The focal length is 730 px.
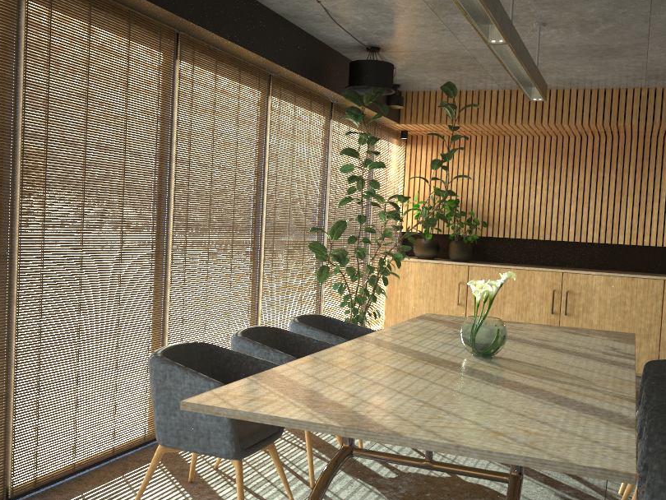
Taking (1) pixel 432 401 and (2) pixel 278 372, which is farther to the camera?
(2) pixel 278 372

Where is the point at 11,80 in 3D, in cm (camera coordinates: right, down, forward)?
(-176, -93, 408)

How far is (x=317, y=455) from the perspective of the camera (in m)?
5.38

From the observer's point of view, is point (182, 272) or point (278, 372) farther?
point (182, 272)

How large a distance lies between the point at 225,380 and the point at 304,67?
11.4 feet

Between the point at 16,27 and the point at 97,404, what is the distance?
2.39 meters

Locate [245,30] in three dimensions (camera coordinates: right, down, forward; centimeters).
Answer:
(-70, -175, 587)

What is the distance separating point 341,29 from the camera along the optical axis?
6.72 m

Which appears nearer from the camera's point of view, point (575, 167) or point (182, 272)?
point (182, 272)

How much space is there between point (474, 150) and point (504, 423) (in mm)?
7815

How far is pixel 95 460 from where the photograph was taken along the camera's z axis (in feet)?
16.1

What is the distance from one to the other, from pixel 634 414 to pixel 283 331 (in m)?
2.78

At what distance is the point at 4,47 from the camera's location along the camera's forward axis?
402 centimetres

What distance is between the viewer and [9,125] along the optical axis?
161 inches

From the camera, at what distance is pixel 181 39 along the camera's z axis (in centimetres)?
549

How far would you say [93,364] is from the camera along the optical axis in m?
4.83

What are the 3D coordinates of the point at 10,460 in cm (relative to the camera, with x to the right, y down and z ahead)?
(-185, 121, 424)

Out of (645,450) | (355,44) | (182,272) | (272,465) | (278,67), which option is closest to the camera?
(645,450)

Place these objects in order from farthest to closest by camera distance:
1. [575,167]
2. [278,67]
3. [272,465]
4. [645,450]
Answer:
[575,167], [278,67], [272,465], [645,450]

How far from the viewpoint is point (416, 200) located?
34.3 feet

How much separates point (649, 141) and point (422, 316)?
495 cm

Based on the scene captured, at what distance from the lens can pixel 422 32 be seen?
666 cm

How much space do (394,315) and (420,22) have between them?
4.86m
